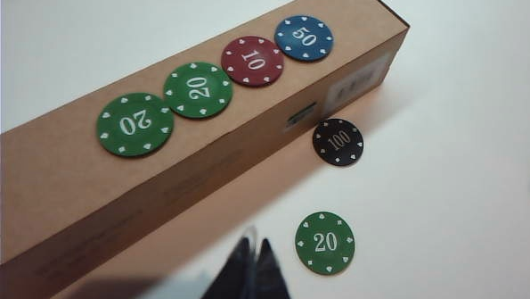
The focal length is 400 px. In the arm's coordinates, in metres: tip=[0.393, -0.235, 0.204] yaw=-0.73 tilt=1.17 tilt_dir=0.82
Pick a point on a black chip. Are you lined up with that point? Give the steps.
Black chip: pixel (337, 140)
Where the gripper would land if it went straight down: below the image
Error right in the image ≈ 0.052 m
Error up in the image ≈ 0.131 m
Image right, in the arm's axes = (cos(yaw), sin(yaw)) = (cos(-0.73), sin(-0.73)) = (0.745, -0.667)
Image up, in the arm's axes = (-sin(yaw), cos(yaw)) = (0.667, 0.745)
Move = error right · image right + error up · image up = 0.052 · (0.745, -0.667) + 0.131 · (0.667, 0.745) = (0.126, 0.063) m
New position = tip + move = (0.393, -0.235) + (0.126, 0.063) = (0.519, -0.172) m
Length of the move = √(0.126² + 0.063²) = 0.141 m
Lined up (within 0.02 m)? 0.141 ≥ 0.02, so no
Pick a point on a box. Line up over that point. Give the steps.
Box: pixel (77, 201)
Where the gripper would land if it went straight down: below the image
Error right in the image ≈ -0.087 m
Error up in the image ≈ 0.048 m
Image right, in the arm's axes = (cos(yaw), sin(yaw)) = (cos(-0.73), sin(-0.73)) = (0.745, -0.667)
Image up, in the arm's axes = (-sin(yaw), cos(yaw)) = (0.667, 0.745)
Move = error right · image right + error up · image up = -0.087 · (0.745, -0.667) + 0.048 · (0.667, 0.745) = (-0.033, 0.094) m
New position = tip + move = (0.393, -0.235) + (-0.033, 0.094) = (0.360, -0.141) m
Length of the move = √((-0.033)² + 0.094²) = 0.100 m
Lined up already (within 0.02 m)? 0.100 ≥ 0.02, so no
